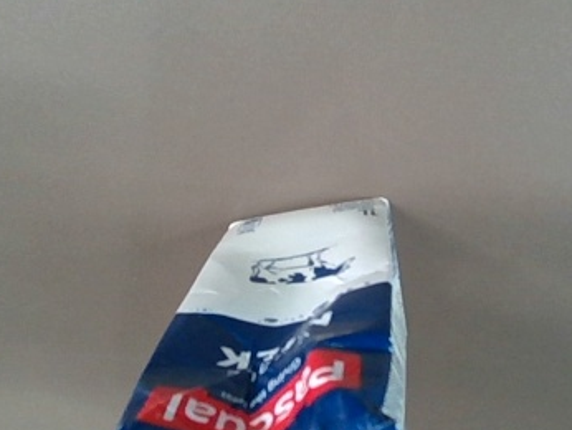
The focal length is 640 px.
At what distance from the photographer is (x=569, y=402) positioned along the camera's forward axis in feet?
1.005

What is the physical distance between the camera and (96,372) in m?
0.330

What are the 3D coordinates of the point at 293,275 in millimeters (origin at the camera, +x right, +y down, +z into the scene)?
(3, 20, 213)

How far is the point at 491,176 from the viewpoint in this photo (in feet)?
0.933

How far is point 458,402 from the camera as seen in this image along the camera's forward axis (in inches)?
12.30

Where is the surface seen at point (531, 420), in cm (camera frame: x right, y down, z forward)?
(12.3, 10.3, 31.1)

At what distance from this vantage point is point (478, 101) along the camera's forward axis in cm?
27.7

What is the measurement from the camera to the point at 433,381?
31.1cm

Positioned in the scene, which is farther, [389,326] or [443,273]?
[443,273]

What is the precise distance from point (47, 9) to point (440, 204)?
19.5cm

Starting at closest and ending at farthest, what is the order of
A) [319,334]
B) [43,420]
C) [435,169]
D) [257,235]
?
1. [319,334]
2. [257,235]
3. [435,169]
4. [43,420]

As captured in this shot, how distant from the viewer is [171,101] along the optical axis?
29.2cm

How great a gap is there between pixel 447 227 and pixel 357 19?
10.0cm

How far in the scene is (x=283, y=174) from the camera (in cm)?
29.4

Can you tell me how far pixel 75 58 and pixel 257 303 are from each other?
0.528 feet

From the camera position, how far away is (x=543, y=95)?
274 millimetres

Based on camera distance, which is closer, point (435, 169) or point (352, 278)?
point (352, 278)

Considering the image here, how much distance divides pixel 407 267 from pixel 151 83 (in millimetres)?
144

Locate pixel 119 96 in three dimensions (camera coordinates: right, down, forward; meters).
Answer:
(-0.075, -0.053, 0.294)

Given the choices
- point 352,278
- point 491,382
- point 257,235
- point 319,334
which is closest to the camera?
point 319,334

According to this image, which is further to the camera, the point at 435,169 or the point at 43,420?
the point at 43,420
